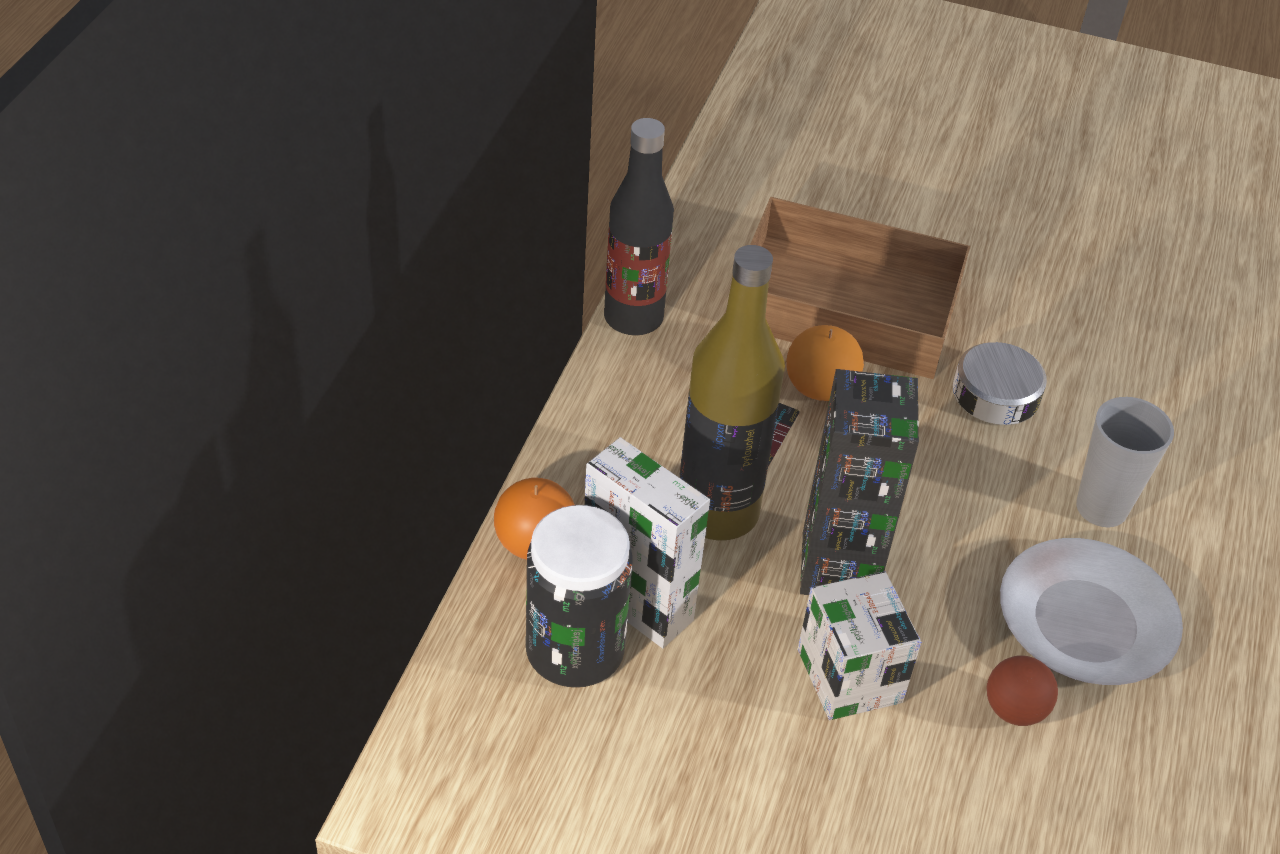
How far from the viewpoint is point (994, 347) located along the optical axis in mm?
1649

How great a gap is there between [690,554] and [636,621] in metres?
0.104

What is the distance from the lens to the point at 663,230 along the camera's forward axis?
159.2 cm

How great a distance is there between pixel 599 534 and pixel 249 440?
0.426 m

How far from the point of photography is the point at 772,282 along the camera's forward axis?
1.741 m

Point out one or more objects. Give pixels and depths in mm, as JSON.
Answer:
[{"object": "plate", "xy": [1091, 611], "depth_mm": 1477}, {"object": "ball", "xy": [1022, 690], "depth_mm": 1360}]

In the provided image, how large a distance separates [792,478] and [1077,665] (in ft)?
1.002

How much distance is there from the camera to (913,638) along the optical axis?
1344mm

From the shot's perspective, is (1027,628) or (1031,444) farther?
(1031,444)

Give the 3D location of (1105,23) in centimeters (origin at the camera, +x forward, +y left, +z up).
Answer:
(328.6, -89.7, 77.8)

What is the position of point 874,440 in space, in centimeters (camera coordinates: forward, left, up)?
(132.5, -18.2, -1.0)

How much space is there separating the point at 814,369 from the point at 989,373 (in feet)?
0.570

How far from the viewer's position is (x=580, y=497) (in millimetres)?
1536

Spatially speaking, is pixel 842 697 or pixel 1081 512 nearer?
pixel 842 697

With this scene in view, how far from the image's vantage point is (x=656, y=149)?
1534mm

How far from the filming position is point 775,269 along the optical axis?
5.757 ft

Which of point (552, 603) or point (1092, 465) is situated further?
point (1092, 465)

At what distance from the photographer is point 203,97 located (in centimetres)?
131.2
